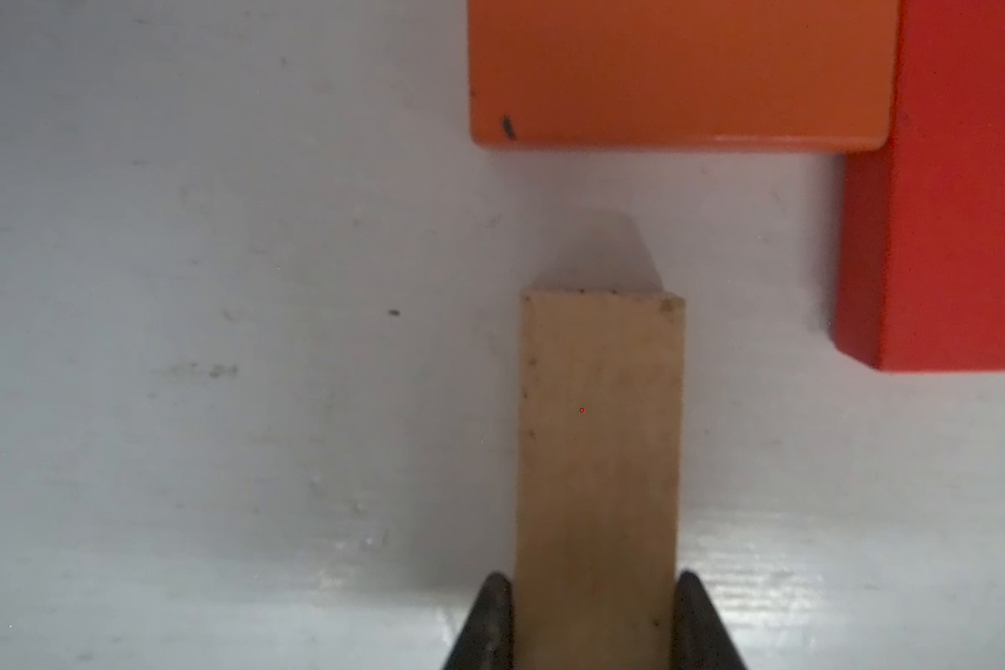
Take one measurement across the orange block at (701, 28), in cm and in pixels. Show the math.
True size ≈ 5.9 cm
Edge pixels: (469, 25), (895, 32)
Size in pixels = √((895 - 469)² + (32 - 25)²) = 426 px
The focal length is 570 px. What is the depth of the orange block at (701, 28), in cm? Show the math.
Depth = focal length · true size / size in pixels = 570 · 5.9 / 426 = 7.9 cm
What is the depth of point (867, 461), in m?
0.10
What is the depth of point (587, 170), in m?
0.09
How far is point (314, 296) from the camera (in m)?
0.10
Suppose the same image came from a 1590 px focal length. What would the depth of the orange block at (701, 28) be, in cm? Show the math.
Depth = focal length · true size / size in pixels = 1590 · 5.9 / 426 = 22.0 cm
